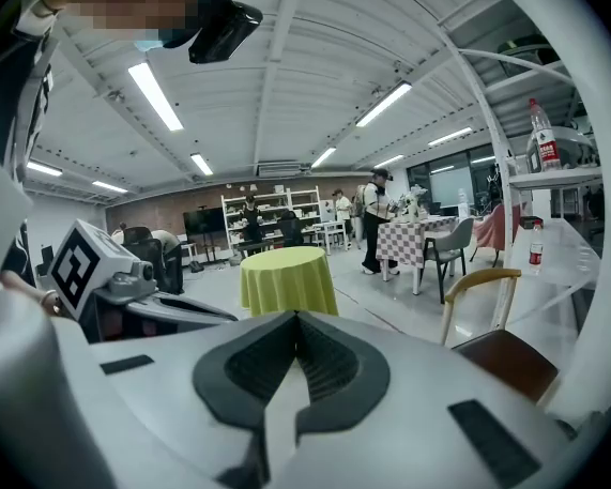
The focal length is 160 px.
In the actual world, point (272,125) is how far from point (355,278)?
Roughly 3.10 m

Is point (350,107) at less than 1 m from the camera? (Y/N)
N

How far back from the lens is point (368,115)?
Roughly 2.06 m

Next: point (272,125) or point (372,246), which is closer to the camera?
Point (372,246)

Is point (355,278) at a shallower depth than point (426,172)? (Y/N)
Y

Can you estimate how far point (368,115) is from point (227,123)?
Roughly 2.42 m

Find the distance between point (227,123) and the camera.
Roughly 2.23 m

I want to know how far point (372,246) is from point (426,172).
Roughly 4.28 m

